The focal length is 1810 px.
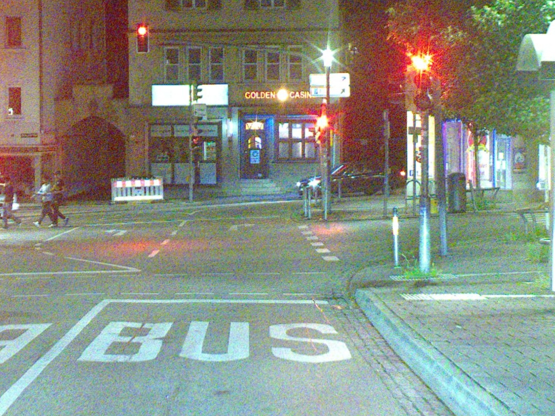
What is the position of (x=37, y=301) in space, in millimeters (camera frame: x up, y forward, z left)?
(-1135, 21956, 2909)

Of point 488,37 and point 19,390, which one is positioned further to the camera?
point 488,37

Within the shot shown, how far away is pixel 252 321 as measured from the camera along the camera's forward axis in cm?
1897

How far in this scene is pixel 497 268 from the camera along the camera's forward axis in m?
26.6

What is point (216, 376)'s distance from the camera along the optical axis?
45.1 feet

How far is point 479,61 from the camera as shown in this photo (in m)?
21.5

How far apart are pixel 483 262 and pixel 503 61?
23.0 ft

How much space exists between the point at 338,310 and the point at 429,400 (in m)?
8.09

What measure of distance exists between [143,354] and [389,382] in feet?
9.35

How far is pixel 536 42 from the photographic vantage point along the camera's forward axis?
20.8m

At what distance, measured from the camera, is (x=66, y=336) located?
1712 centimetres

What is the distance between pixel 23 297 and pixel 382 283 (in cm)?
500

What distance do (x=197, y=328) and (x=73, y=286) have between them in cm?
734

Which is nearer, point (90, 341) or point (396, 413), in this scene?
point (396, 413)

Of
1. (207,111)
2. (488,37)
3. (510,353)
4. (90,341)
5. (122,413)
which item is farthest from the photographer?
(207,111)

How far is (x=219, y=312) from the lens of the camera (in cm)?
2008

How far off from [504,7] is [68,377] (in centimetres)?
922

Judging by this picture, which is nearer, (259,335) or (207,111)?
(259,335)

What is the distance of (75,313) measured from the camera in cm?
1994

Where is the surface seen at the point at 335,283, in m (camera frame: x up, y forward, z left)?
(-1.04, 25.35, -0.81)

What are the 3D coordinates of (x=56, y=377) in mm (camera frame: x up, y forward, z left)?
(-1267, 13600, 1662)

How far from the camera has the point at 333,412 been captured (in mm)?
11869

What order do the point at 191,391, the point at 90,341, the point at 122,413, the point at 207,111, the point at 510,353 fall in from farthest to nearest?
the point at 207,111 > the point at 90,341 > the point at 510,353 > the point at 191,391 > the point at 122,413
